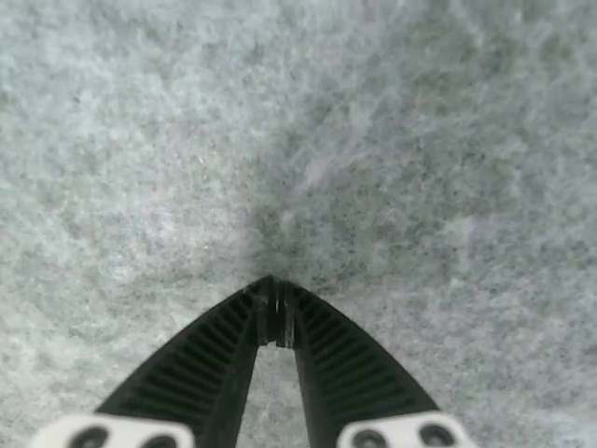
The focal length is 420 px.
* **camera-to-pixel (47, 370) distance:** 13 centimetres
* **pixel (471, 82) distance from lens:** 10 centimetres
* **distant one of pixel (394, 417), pixel (402, 221):** Pixel (402, 221)
* **estimated depth of pixel (526, 400):** 13 centimetres
* **range to pixel (313, 84):** 10 centimetres
* **Euclidean pixel (313, 84)–pixel (394, 417):** 7 centimetres
* **pixel (281, 306) z distance from camera:** 11 centimetres
